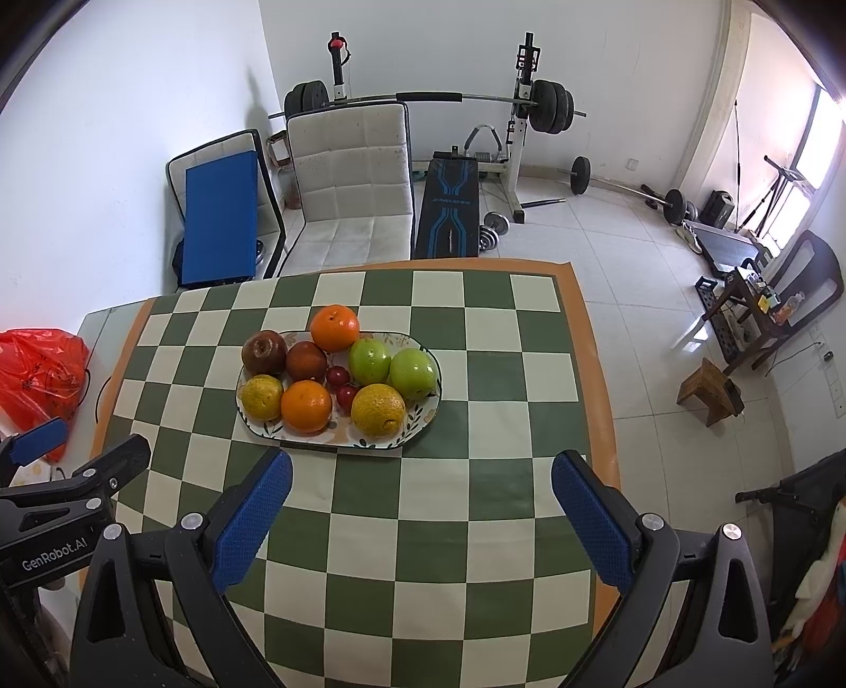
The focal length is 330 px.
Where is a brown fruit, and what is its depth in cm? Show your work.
Pixel: (306, 361)
Opposite edges: (306, 379), (307, 341)
Apparent size = sqrt((307 - 306)^2 + (379 - 341)^2) = 38 px
True size ≈ 4.8 cm
Depth = focal length * true size / apparent size = 330 * 4.8 / 38 = 41.7 cm
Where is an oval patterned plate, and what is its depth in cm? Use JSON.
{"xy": [339, 433], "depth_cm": 38.4}
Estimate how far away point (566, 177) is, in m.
1.989
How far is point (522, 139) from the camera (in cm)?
153.2
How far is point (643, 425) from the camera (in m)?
1.113
